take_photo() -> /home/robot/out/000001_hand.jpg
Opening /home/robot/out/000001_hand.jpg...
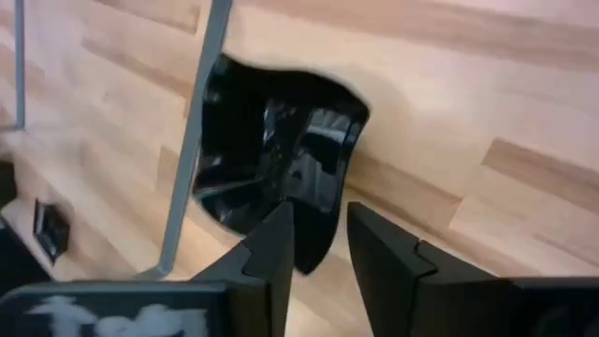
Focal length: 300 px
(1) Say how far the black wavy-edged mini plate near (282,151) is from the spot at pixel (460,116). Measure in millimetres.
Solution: 84 mm.
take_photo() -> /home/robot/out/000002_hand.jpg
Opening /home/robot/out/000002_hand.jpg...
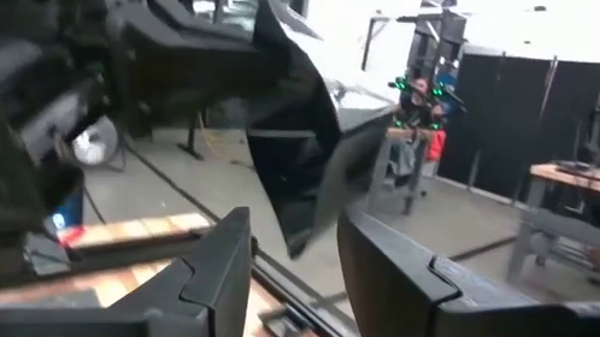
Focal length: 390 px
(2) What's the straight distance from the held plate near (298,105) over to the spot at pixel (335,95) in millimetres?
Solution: 34 mm.
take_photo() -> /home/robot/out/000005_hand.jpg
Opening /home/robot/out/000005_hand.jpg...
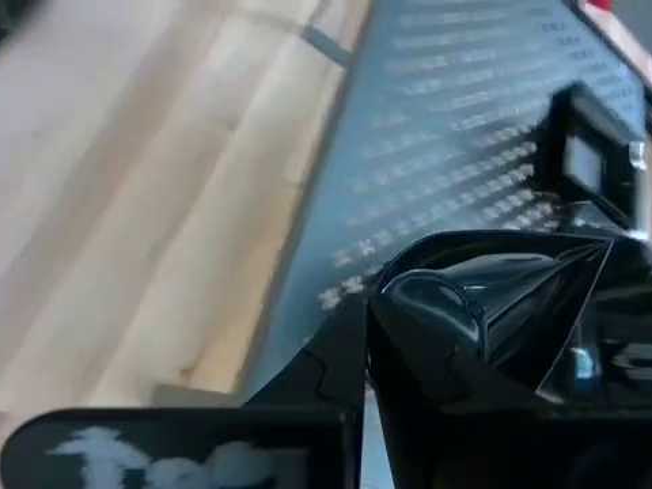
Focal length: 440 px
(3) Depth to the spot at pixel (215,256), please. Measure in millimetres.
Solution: 294 mm.
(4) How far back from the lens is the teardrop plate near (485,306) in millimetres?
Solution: 136 mm.
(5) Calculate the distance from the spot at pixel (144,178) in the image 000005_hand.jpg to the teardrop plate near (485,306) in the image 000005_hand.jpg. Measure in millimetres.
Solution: 229 mm.
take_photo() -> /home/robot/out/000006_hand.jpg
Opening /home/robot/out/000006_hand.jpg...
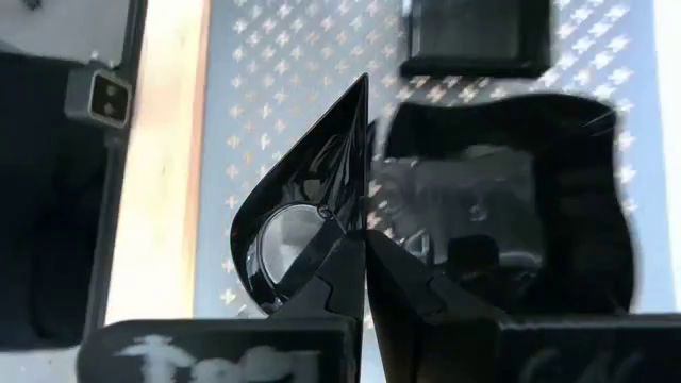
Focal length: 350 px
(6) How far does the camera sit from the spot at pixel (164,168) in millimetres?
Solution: 344 mm.
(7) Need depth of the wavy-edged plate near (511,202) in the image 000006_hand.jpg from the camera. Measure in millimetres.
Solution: 159 mm.
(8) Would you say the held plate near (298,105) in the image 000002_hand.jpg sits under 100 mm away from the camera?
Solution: No.
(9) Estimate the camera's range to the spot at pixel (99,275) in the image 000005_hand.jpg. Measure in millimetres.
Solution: 257 mm.
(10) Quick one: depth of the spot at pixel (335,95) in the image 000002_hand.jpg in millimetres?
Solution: 131 mm.
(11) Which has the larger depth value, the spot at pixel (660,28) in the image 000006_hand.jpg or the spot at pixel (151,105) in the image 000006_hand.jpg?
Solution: The spot at pixel (151,105) in the image 000006_hand.jpg.
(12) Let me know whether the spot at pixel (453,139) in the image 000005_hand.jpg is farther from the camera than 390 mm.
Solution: No.
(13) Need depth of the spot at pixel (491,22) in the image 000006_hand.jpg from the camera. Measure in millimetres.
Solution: 151 mm.
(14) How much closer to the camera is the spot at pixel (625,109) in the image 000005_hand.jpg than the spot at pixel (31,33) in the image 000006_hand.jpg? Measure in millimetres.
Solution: 984 mm.
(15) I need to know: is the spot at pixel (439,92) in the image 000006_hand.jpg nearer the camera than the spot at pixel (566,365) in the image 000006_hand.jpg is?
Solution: No.
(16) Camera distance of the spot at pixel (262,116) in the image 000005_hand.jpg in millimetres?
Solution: 337 mm.
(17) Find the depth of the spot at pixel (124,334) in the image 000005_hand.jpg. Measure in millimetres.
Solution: 256 mm.
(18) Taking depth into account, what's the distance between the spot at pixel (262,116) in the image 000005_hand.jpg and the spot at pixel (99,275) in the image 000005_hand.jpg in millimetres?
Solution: 163 mm.
